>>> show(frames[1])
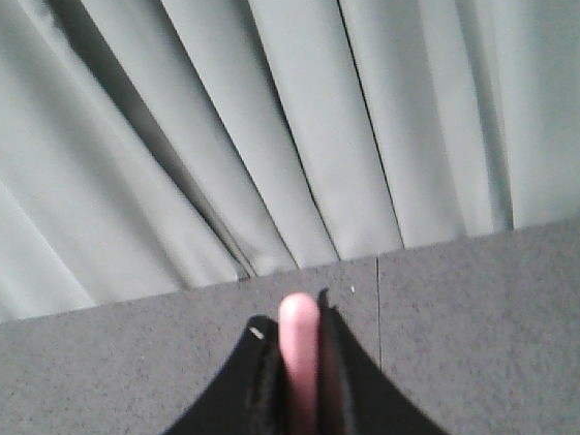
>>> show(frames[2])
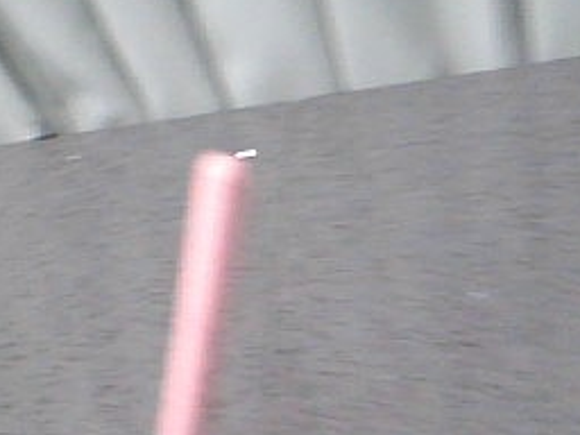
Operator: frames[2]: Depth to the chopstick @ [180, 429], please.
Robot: 242 millimetres
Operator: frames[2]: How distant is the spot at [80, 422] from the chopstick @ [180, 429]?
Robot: 251 millimetres
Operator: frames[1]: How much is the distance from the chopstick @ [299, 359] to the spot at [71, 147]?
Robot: 495 millimetres
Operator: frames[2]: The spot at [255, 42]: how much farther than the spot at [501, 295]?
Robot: 140 millimetres
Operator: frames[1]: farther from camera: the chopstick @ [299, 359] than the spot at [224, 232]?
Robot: no
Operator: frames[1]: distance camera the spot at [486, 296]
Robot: 447 millimetres
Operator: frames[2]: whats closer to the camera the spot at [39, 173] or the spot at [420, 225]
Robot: the spot at [420, 225]
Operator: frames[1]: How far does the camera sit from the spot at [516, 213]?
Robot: 507 millimetres
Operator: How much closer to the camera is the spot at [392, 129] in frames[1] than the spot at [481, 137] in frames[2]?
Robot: 125 millimetres
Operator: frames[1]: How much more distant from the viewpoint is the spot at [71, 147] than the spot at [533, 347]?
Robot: 135 millimetres
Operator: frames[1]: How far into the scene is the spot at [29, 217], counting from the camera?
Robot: 572 millimetres
